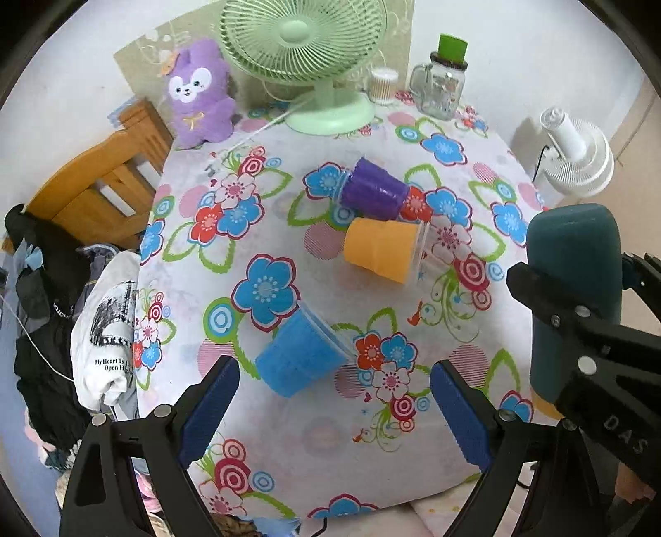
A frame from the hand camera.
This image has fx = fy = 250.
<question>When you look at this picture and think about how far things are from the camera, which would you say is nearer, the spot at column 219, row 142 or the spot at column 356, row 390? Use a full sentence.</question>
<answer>Weighing the spot at column 219, row 142 against the spot at column 356, row 390 for camera distance, the nearer is the spot at column 356, row 390.</answer>
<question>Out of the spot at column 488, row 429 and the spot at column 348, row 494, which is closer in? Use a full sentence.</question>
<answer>Between the spot at column 488, row 429 and the spot at column 348, row 494, the one more in the foreground is the spot at column 488, row 429.</answer>
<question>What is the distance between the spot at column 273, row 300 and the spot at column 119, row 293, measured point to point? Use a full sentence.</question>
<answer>The direct distance between the spot at column 273, row 300 and the spot at column 119, row 293 works out to 43.9 cm.</answer>
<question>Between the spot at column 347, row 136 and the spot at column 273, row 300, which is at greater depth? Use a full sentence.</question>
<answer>Between the spot at column 347, row 136 and the spot at column 273, row 300, the one lying at greater depth is the spot at column 347, row 136.</answer>
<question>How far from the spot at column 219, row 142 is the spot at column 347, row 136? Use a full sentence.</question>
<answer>The segment joining the spot at column 347, row 136 and the spot at column 219, row 142 has a length of 25.1 cm.</answer>
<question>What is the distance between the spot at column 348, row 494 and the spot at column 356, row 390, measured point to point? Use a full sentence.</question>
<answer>A straight line from the spot at column 348, row 494 to the spot at column 356, row 390 would be 12.7 cm long.</answer>
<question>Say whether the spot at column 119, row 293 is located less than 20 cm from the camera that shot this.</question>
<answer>no</answer>
